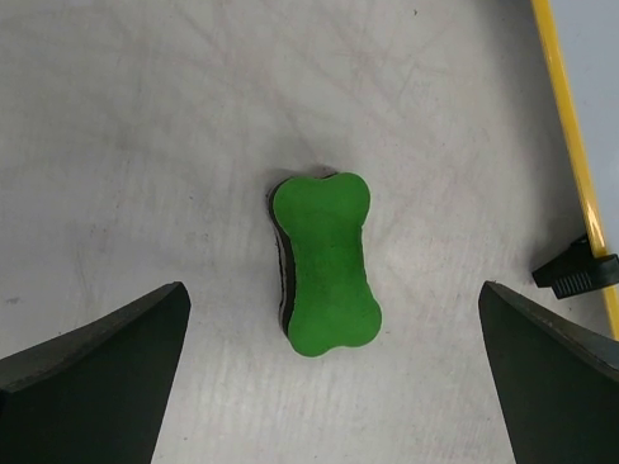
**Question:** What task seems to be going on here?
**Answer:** Probably picking up the green object

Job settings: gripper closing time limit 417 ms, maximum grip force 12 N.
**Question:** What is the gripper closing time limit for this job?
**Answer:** 417 ms

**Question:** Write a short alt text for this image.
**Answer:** A gripper's view of a green bone-shaped object on a pale grey surface.

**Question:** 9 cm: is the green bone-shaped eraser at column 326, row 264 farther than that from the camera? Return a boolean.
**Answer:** True

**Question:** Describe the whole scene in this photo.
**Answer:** A green, bone-shaped object with a dark layer underneath lies on a scuffed, pale grey surface. Two dark gripper fingers reach in from the lower left and lower right. At the right edge there is part of a pale panel with a yellow border and a black piece attached to it.

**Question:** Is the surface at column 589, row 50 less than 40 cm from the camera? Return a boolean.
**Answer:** True

